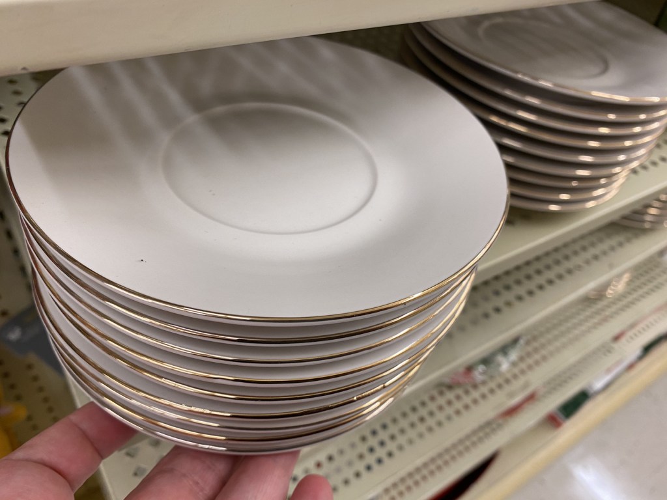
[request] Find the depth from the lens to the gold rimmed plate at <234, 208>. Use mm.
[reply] It's roughly 241 millimetres from the lens.
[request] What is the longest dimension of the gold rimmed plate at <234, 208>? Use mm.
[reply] That's around 153 millimetres.
